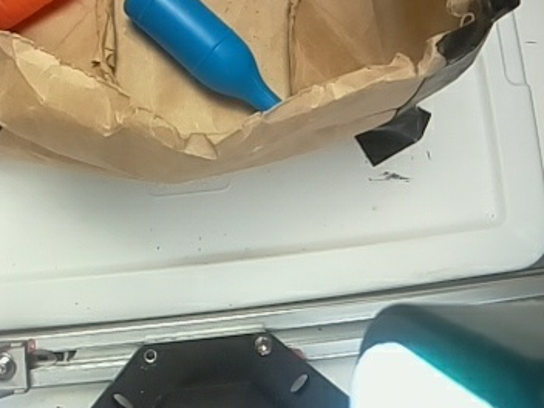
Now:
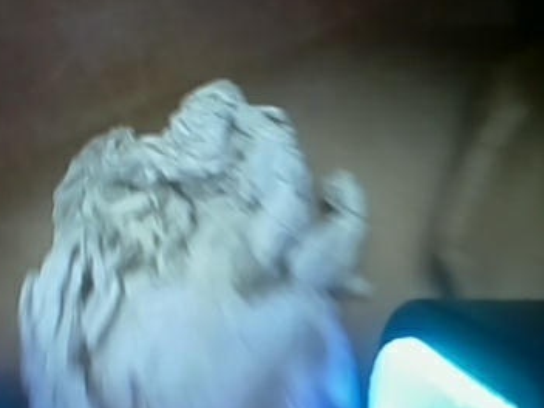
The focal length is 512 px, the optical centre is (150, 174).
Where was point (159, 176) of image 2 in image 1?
out of view
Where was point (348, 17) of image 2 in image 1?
out of view
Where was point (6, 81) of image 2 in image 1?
out of view
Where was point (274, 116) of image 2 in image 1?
out of view
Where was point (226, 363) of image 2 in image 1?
out of view
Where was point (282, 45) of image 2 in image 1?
out of view
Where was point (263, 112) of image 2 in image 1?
out of view
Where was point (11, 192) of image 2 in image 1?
out of view
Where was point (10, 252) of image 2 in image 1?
out of view
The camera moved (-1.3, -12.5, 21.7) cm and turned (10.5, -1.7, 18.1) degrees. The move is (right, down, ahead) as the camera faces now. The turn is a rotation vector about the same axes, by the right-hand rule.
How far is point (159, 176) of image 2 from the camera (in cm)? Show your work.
Same point in image 1: out of view, so can't triangulate
Depth by eye ≈ 9.1 cm
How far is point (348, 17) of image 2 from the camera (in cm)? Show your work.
Same point in image 1: out of view, so can't triangulate
Depth by eye ≈ 11.1 cm
